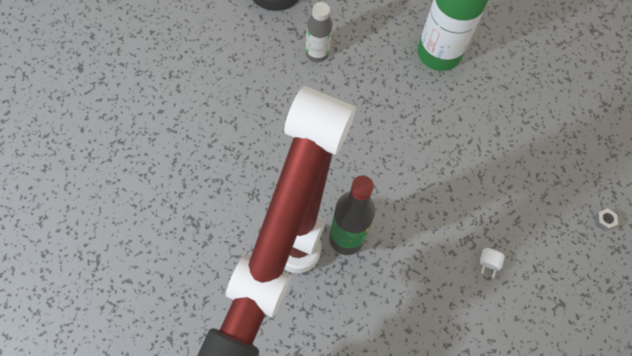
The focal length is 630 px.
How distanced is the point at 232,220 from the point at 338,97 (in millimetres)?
308

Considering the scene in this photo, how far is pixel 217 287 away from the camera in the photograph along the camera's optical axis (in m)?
1.027

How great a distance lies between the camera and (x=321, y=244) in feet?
3.387

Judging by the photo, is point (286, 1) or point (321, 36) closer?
point (321, 36)

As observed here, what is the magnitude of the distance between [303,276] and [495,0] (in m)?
0.698

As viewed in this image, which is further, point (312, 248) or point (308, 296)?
point (308, 296)

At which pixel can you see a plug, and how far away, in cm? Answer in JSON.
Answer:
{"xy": [491, 260], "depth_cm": 104.3}

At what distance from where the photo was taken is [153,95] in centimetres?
116.2

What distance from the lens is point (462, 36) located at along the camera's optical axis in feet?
3.663

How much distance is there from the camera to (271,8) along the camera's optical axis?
1240mm

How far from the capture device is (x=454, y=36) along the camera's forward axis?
3.655 ft

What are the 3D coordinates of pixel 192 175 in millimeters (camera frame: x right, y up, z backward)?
(-215, 4, -1103)

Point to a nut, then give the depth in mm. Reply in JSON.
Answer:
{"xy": [609, 216], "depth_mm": 1103}

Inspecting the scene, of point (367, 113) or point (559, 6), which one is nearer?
point (367, 113)

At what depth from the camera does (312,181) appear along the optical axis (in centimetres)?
72.4

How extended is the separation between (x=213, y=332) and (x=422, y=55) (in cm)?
69.4

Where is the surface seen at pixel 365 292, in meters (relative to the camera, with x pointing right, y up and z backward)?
(0.080, -0.188, -1.036)

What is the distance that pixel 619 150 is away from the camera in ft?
3.827

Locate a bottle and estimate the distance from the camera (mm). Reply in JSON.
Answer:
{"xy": [319, 33], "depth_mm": 1126}

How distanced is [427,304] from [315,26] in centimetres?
51.4
